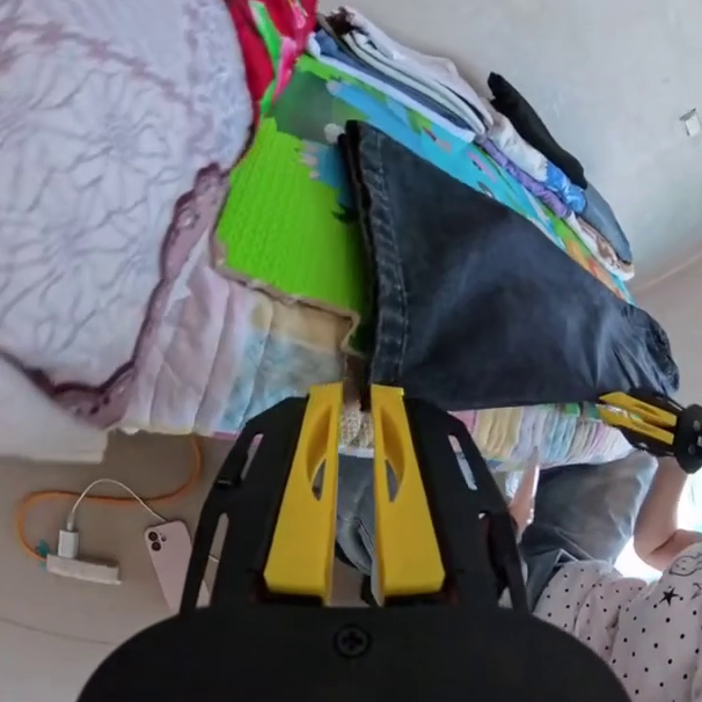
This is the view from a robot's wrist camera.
depth order the surface at (491, 100) vs the surface at (222, 163) - farther: The surface at (491, 100)
distance camera to the surface at (540, 596): 458 mm
depth to the surface at (110, 401): 116 mm
